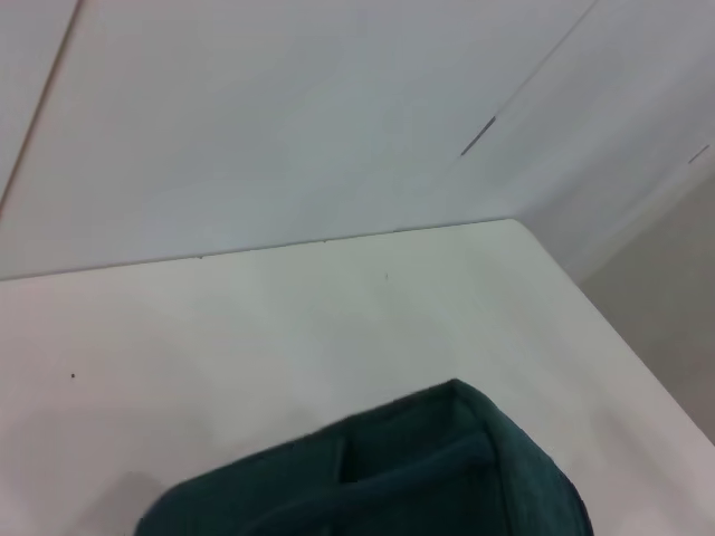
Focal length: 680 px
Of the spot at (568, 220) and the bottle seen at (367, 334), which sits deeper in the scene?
Can't see any bottle.
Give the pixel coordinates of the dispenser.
Not visible.
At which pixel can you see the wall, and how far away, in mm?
(335, 111), 427 mm
